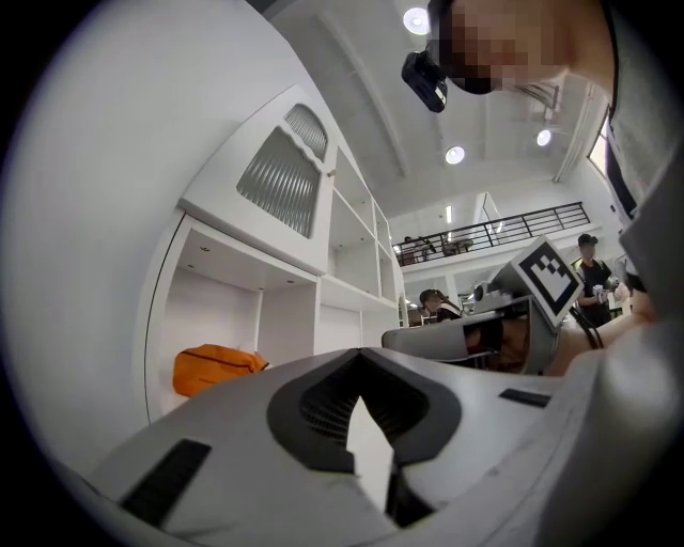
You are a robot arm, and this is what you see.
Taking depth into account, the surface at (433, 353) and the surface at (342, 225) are 66.2cm apart.
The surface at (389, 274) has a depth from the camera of 100.9cm.
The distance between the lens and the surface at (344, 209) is 61.6cm.
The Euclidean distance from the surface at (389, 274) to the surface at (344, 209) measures 54.7cm.
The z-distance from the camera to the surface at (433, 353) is 10.9cm.
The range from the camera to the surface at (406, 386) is 6.4cm.
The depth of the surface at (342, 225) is 70.6cm.
